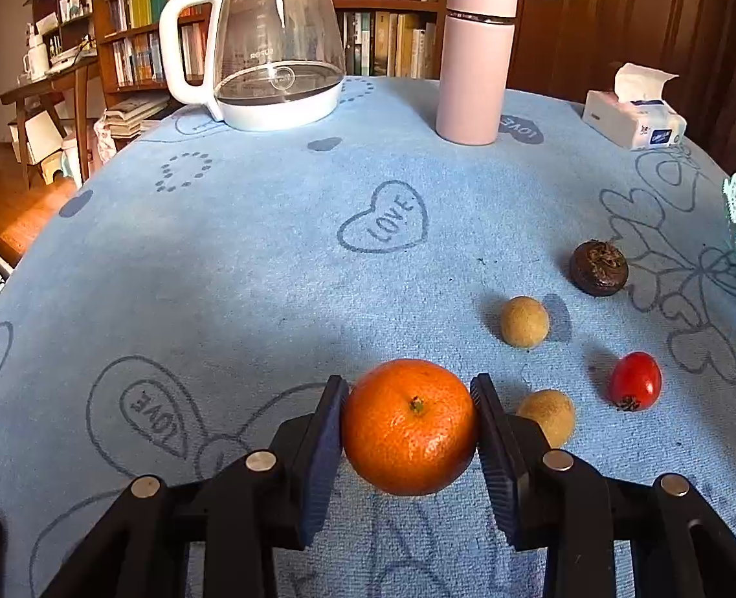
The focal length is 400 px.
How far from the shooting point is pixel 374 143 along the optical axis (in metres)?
0.343

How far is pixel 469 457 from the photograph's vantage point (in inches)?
3.92

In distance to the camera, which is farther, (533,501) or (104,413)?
(104,413)

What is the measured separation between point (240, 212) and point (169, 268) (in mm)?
68

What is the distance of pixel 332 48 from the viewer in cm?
37.0

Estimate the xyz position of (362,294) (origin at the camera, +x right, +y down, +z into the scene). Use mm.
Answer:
(-3, -3, 221)

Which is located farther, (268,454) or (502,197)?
(502,197)

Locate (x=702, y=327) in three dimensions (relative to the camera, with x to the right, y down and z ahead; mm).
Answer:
(218, 22, 194)

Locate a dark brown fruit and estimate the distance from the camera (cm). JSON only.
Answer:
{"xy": [598, 268], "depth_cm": 21.0}

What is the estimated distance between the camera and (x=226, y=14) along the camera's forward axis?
0.306m

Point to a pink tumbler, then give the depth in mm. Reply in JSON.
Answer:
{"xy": [476, 63], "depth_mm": 300}

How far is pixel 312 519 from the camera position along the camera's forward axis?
0.239 ft

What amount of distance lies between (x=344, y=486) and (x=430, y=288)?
0.395 ft

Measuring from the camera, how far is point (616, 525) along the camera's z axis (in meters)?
0.058

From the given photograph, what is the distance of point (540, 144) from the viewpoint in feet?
1.186

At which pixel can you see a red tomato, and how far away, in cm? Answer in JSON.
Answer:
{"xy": [635, 379], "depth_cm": 15.3}

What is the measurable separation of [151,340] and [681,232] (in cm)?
40.5

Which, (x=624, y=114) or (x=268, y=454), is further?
(x=624, y=114)

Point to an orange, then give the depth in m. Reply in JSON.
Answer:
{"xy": [410, 426], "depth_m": 0.095}

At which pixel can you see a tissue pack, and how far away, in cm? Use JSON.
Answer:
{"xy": [634, 116], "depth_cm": 35.0}

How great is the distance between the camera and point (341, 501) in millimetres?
142

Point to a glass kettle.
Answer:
(278, 51)

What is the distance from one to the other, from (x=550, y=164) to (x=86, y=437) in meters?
0.406
